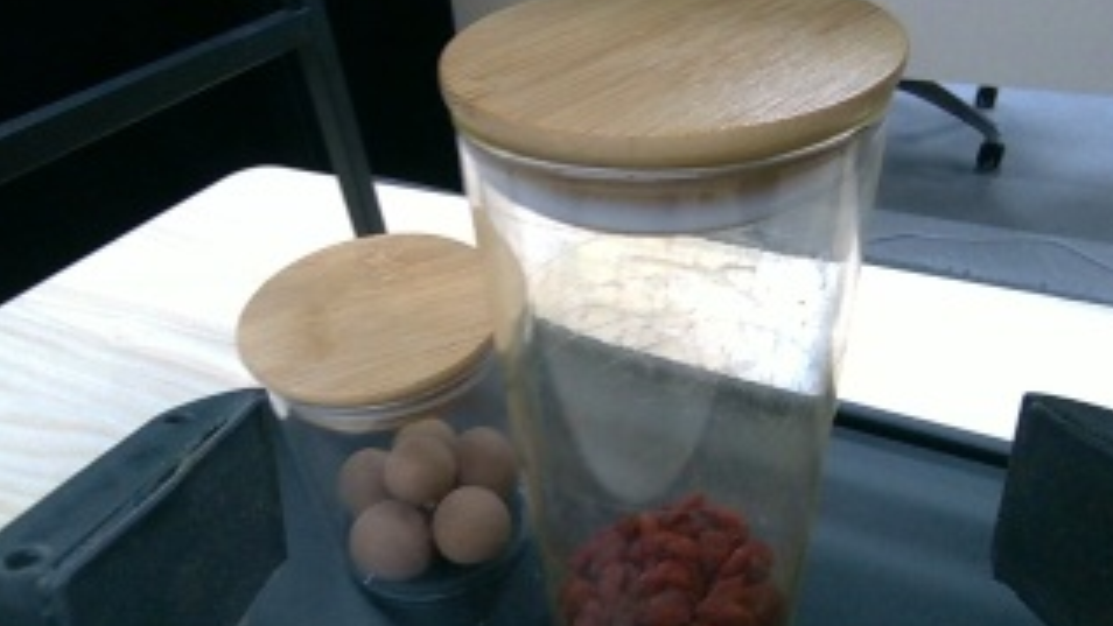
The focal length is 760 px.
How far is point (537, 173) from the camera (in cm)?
9.7
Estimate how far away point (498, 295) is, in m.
0.125
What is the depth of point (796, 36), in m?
0.109
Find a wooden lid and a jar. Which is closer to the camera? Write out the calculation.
Wooden lid: pixel (663, 71), depth ≈ 10.3 cm
Jar: pixel (365, 323), depth ≈ 18.4 cm
Compare the depths: 10.3 < 18.4
Closer to the camera: wooden lid
